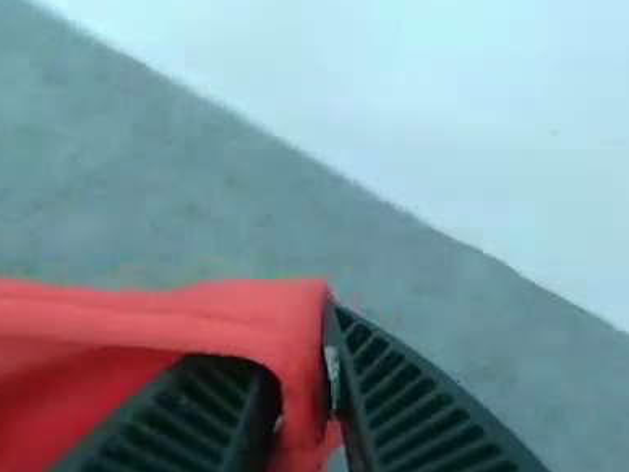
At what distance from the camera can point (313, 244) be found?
1.559ft

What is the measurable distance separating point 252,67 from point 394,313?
18.8 centimetres

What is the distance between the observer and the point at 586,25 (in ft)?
1.216

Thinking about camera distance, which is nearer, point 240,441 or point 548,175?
point 240,441

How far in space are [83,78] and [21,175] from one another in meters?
0.088

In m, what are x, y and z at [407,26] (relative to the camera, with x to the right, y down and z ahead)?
(0.054, -0.122, 0.420)

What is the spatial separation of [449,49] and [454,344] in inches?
7.30

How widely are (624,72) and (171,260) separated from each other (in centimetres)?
27.8

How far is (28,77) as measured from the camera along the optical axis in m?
0.478

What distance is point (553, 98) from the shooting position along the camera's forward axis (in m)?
0.410

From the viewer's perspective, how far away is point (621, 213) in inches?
17.59

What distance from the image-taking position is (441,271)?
1.623 ft

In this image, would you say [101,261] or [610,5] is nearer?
[610,5]

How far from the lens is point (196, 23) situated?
0.479 meters

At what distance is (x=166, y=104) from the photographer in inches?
19.71

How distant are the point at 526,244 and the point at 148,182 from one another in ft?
0.835

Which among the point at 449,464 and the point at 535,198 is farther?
the point at 535,198

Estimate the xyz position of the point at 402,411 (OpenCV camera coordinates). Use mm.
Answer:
(13, 25, 104)

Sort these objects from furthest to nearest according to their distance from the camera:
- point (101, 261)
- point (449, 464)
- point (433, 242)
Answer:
point (433, 242), point (101, 261), point (449, 464)

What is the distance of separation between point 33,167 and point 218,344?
0.362 m

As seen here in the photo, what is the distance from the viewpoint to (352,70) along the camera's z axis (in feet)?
1.502

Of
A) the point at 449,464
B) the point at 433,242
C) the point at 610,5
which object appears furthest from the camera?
the point at 433,242

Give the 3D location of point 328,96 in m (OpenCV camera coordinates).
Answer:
(0.009, -0.092, 0.479)
